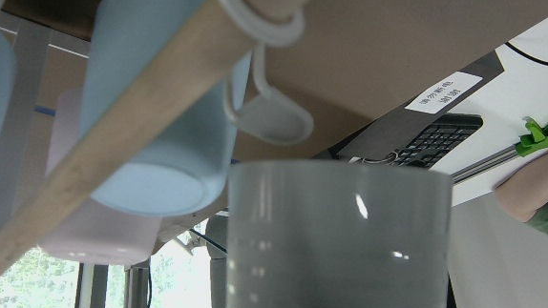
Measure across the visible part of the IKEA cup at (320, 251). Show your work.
Physical size ~ 6.0 cm
Edge pixels: (227, 251), (447, 251)
Size in pixels = 447 - 227 = 220 px
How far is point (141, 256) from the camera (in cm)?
23.1
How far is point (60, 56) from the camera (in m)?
0.328
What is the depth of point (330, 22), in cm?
33.6
